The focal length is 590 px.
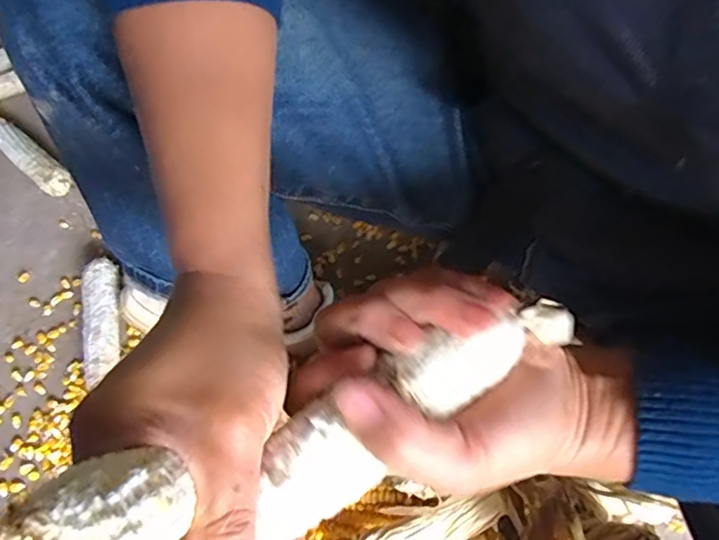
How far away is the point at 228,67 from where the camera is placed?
24.3 centimetres

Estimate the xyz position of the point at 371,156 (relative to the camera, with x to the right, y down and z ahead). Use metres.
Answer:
(0.007, -0.076, 0.401)

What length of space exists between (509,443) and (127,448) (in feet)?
0.42

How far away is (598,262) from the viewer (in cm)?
35.7

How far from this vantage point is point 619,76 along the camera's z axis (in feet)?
0.71

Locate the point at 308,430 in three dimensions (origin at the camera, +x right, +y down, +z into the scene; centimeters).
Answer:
(-1.8, 5.5, 19.9)

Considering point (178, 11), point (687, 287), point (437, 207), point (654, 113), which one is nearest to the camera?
point (654, 113)

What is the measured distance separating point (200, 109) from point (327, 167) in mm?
160

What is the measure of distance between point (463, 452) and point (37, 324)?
0.62m

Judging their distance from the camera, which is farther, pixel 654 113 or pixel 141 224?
pixel 141 224

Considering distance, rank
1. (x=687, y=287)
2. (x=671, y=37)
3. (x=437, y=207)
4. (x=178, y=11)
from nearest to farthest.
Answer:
(x=671, y=37)
(x=178, y=11)
(x=687, y=287)
(x=437, y=207)

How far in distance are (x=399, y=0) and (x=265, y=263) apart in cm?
26.2

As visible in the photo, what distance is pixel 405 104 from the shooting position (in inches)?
15.79

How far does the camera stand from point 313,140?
1.234ft

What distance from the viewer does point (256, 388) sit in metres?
0.19

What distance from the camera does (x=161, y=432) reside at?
7.16 inches

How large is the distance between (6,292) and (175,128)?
0.57 m

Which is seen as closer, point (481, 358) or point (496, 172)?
point (481, 358)

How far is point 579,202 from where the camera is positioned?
1.144 ft

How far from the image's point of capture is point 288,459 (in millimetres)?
196

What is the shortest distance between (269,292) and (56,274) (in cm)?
58.4

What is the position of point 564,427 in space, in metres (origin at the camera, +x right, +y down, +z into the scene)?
(0.073, 0.057, 0.220)
